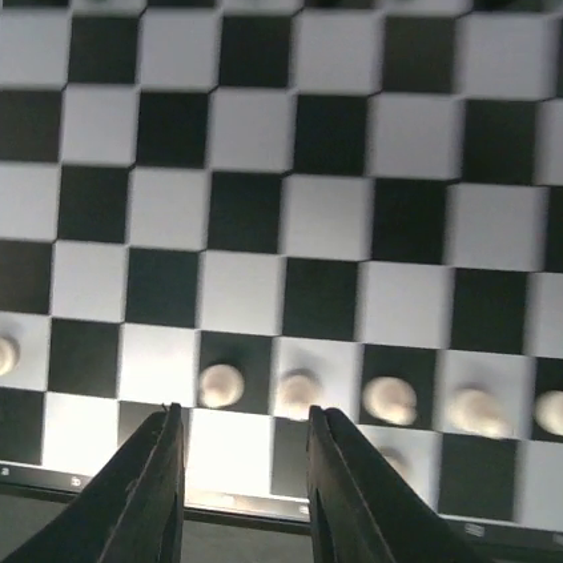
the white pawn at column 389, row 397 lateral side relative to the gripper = right
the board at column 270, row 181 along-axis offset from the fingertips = 13 centimetres
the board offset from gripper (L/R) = 1 centimetre to the right
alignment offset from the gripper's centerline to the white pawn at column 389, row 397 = right 5 centimetres; down 6 centimetres
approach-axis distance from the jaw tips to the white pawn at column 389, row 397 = 8 centimetres
